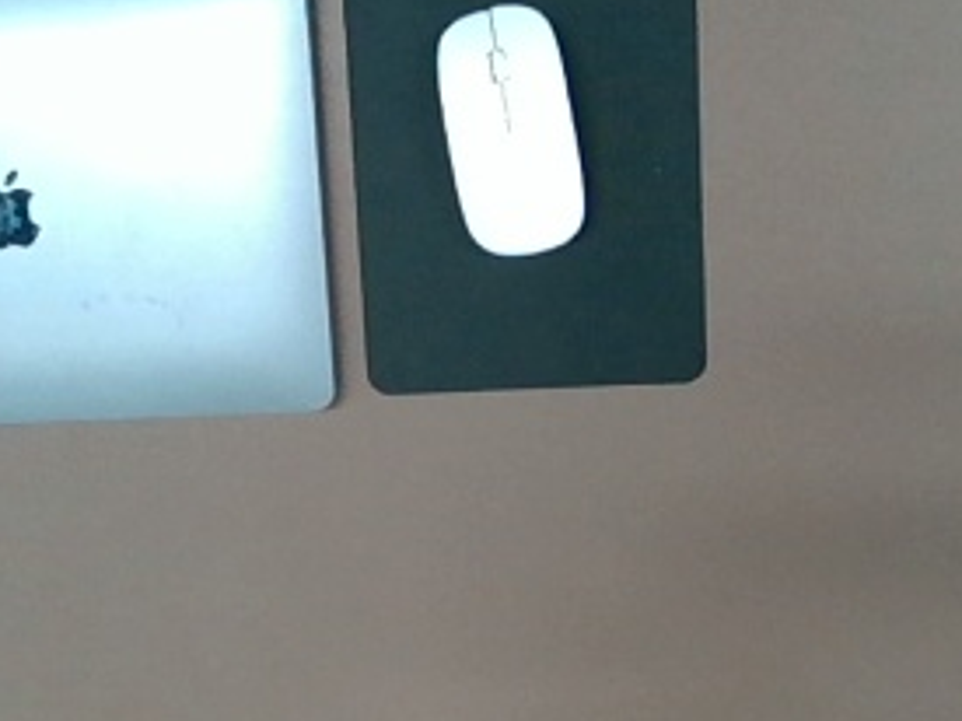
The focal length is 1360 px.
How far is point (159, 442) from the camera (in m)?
0.666
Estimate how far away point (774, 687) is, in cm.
68.1
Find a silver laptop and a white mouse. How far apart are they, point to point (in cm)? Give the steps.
Silver laptop: pixel (1, 197), depth ≈ 64.2 cm
White mouse: pixel (505, 99), depth ≈ 61.5 cm
Difference across the image ≈ 24.3 cm
Depth difference = 64.2 − 61.5 = 2.7 cm
Straight-line distance = √(difference across the image² + depth difference²) = √(24.3² + 2.7²) = 24.4 cm
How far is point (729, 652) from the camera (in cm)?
67.8
